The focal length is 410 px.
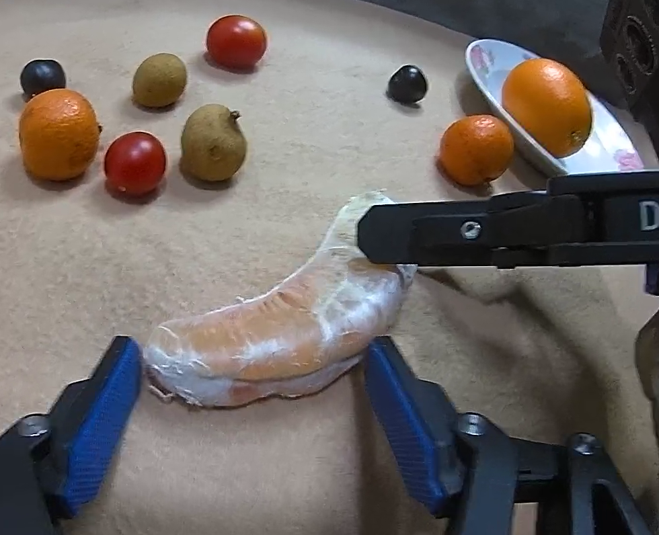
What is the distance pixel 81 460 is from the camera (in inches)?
2.57

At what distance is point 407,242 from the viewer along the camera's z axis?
0.125 m

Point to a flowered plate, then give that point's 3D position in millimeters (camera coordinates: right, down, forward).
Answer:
(483, 57), at (128, -159, 280)

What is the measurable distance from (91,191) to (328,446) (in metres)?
0.122

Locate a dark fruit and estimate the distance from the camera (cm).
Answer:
(407,83), 22.6 cm

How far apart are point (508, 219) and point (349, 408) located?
73mm

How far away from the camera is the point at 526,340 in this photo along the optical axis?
0.543 feet

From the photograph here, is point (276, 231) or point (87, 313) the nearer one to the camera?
point (87, 313)

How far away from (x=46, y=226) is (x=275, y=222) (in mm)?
85

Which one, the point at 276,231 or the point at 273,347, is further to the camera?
the point at 276,231

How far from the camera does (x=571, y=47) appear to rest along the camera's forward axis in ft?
1.217

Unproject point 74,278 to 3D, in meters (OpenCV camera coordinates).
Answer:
(-0.081, 0.005, 0.115)

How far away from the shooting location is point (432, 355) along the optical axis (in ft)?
0.481

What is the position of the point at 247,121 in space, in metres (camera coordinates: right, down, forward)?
(-0.037, -0.069, 0.183)

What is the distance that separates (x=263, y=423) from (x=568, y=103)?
24.0cm

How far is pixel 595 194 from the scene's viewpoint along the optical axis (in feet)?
0.239

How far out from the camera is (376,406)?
0.111 metres

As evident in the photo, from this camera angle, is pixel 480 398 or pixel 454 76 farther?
pixel 454 76

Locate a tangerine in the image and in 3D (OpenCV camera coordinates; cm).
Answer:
[57,134], at (-9.3, -4.6, 11.6)

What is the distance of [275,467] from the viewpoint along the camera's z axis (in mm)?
108
